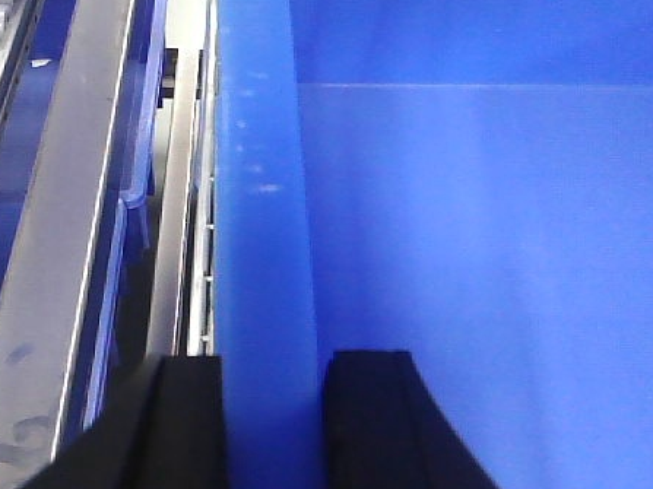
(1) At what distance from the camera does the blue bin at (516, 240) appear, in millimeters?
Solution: The camera is 301 mm from the blue bin at (516, 240).
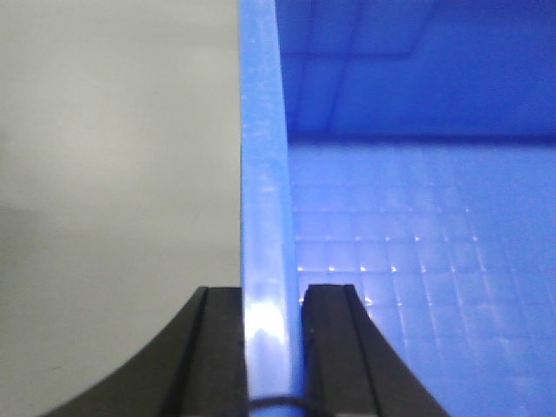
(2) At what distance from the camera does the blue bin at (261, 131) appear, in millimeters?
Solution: The camera is 131 mm from the blue bin at (261, 131).
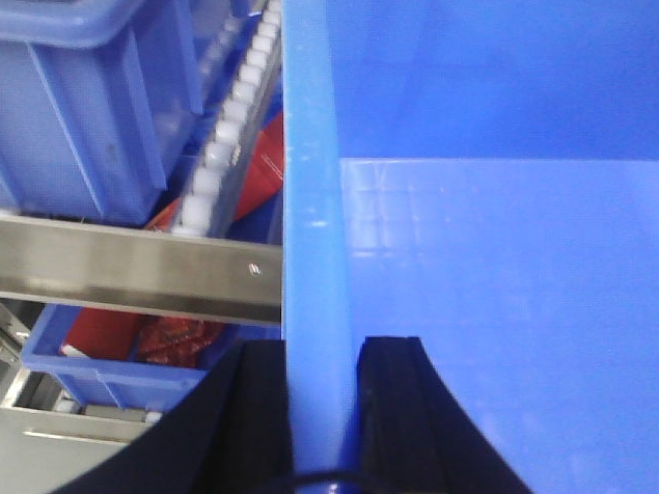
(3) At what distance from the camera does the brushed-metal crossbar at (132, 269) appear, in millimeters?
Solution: The camera is 394 mm from the brushed-metal crossbar at (132, 269).
